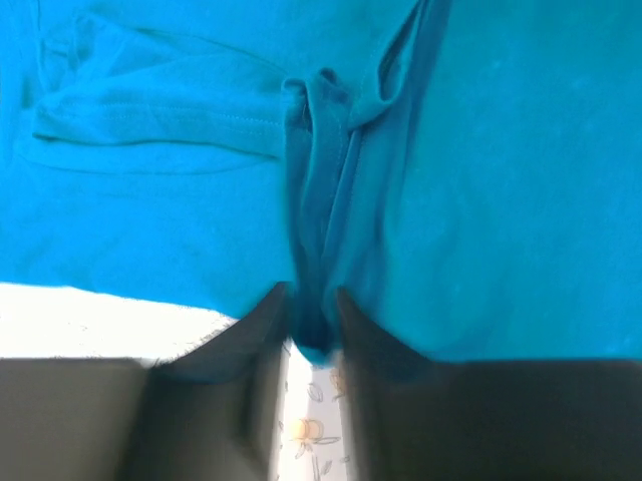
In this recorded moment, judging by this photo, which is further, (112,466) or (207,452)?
(207,452)

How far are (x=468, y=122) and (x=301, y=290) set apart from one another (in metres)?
0.09

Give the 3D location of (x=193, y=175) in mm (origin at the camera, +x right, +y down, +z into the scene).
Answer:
(-59, -34, 194)

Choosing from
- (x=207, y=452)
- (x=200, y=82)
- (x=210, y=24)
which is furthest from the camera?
(x=210, y=24)

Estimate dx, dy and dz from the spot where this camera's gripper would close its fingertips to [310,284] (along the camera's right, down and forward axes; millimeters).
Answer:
(0, -1, 14)

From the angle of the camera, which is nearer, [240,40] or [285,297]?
[285,297]

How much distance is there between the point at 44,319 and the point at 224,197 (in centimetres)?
16.0

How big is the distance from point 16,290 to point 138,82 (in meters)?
0.17

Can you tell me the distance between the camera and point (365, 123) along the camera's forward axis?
6.31 inches

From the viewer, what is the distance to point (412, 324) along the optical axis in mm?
159

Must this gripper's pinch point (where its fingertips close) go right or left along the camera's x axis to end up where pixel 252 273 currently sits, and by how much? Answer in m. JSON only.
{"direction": "left", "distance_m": 0.028}

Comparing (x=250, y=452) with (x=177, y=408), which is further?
(x=250, y=452)

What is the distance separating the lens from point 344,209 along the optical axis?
6.33 inches

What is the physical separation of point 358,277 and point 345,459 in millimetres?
88

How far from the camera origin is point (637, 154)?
13.6 cm

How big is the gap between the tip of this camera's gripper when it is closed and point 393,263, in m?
0.04

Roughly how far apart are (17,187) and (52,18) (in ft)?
0.34

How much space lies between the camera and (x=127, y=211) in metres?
0.21

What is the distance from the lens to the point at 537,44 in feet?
0.47

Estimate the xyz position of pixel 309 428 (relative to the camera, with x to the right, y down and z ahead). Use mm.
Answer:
(-2, 91, 192)

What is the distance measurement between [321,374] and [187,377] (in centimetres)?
15.8

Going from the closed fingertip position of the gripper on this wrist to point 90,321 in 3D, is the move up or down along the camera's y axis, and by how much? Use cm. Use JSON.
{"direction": "down", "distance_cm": 2.9}

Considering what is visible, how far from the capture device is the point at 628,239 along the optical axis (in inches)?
5.47

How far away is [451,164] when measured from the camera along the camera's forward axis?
0.15 m

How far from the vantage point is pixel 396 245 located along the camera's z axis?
0.16 metres

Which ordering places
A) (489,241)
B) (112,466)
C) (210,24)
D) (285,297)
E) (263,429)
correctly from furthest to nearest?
(210,24), (489,241), (285,297), (263,429), (112,466)

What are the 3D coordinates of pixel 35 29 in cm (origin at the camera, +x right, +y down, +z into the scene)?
(-17.1, -13.2, 23.9)
